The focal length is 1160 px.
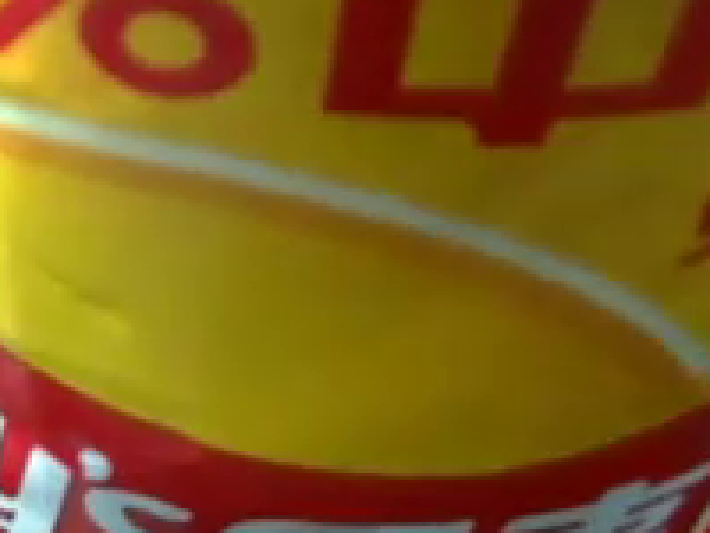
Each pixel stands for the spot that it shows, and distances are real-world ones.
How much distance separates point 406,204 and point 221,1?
0.44 inches

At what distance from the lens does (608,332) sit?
5.3cm

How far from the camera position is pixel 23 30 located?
0.135ft

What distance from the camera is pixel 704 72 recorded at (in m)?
0.043

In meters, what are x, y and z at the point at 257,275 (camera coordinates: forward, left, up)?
(0.048, 0.004, 0.000)

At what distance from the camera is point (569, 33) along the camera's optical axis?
4.0 centimetres

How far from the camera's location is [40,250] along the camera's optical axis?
0.049m

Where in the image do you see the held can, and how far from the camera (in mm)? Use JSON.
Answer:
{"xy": [424, 94], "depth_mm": 42}

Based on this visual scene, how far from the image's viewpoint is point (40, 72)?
4.2 centimetres

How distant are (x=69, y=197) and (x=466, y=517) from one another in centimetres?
2.7

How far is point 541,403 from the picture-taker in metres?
0.055

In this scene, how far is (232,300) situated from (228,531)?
17 mm

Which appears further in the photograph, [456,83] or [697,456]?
[697,456]

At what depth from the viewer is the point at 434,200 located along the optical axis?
0.149 feet

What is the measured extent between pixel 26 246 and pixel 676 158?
0.027 m

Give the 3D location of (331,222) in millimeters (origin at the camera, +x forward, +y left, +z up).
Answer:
(46, 1, 2)

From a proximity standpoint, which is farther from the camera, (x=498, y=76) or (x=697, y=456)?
(x=697, y=456)
